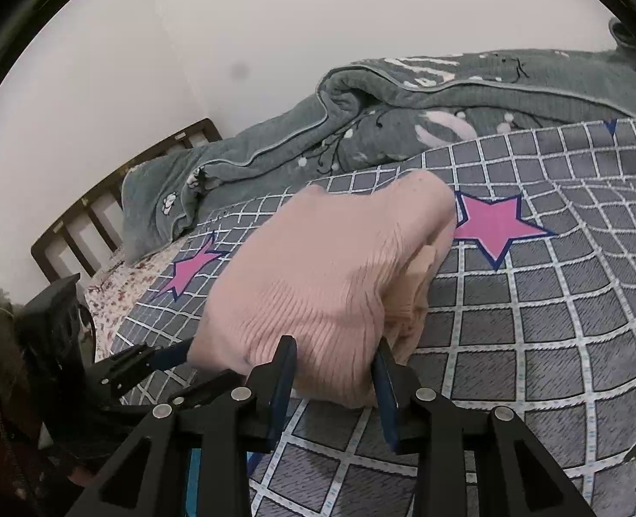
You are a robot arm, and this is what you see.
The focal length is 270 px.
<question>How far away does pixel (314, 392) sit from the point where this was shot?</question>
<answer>12.4 cm</answer>
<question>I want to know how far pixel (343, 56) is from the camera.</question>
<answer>66.2 cm</answer>
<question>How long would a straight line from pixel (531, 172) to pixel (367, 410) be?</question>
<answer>32.9 cm</answer>
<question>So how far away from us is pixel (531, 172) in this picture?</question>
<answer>24.2 cm</answer>
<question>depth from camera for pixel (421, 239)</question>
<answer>17.4 cm</answer>
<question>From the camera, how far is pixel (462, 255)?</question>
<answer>21.2 cm</answer>
